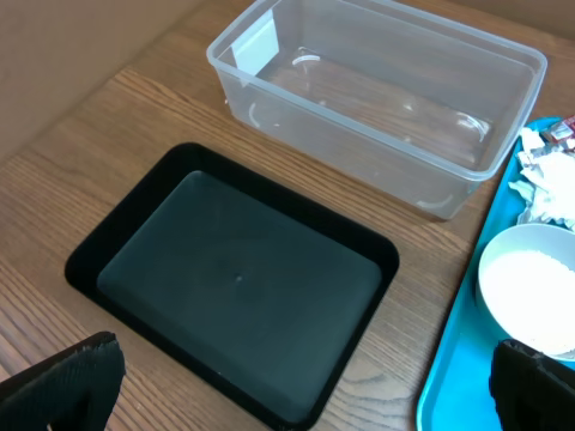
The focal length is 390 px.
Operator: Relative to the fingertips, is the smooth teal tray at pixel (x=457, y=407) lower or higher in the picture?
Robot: lower
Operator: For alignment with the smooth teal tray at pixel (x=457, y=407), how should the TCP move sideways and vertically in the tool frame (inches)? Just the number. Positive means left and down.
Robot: [-4.9, +8.5]
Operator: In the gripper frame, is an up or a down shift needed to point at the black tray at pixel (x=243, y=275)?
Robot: down
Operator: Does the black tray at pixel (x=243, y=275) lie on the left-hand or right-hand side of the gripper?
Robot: left
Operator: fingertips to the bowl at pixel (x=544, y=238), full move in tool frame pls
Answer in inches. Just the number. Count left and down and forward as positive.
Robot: [-8.7, +4.1, +9.6]
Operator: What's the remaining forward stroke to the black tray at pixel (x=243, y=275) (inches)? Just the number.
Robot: 10.0
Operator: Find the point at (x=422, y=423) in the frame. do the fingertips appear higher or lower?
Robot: higher
